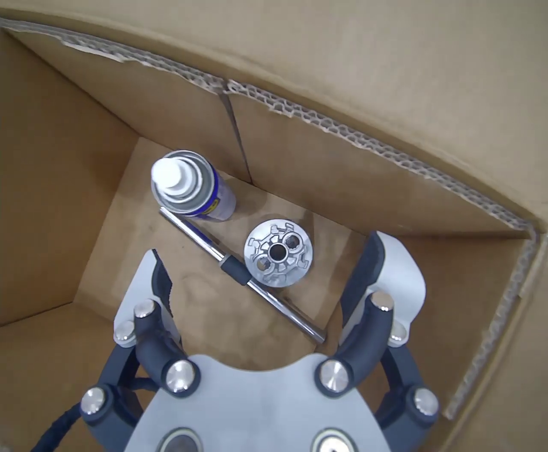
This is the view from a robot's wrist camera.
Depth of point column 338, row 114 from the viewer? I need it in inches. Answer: Approximately 2.8 inches.
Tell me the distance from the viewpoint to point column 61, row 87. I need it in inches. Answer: Close to 5.6 inches.
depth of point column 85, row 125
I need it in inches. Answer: Depth: 6.8 inches.
